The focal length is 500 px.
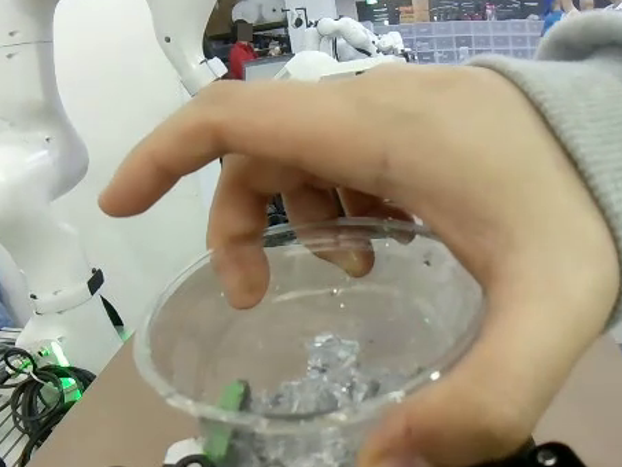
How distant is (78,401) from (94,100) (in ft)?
4.561

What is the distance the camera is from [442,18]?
215.46 inches

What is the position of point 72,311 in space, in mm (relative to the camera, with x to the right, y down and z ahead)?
(-359, 116, 672)

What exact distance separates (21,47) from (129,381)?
0.450 m

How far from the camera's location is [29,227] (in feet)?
1.952

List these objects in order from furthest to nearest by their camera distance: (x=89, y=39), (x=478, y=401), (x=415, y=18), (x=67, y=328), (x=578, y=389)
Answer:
1. (x=415, y=18)
2. (x=89, y=39)
3. (x=67, y=328)
4. (x=578, y=389)
5. (x=478, y=401)

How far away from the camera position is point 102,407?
0.474 meters

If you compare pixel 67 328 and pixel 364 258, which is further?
pixel 67 328

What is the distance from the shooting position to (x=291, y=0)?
5089 mm

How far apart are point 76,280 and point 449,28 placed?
592.5cm

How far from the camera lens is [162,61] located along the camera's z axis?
153.0 cm

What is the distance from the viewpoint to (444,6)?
538.1cm

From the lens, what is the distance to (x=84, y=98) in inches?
62.59

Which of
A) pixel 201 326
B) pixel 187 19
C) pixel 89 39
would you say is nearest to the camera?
pixel 201 326

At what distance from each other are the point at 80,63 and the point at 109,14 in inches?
8.16

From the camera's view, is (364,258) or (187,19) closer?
(364,258)

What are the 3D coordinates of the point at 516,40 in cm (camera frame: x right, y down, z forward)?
(269.6, -252.3, 570.7)

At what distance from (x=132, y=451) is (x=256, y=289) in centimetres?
35.8

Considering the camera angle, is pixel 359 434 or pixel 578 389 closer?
pixel 359 434

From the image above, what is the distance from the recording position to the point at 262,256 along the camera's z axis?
5.82 inches

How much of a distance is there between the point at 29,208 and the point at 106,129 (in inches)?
45.19

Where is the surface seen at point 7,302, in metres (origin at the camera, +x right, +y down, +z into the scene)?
(-1.497, 0.336, 2.090)

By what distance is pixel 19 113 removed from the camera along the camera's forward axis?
0.582 metres
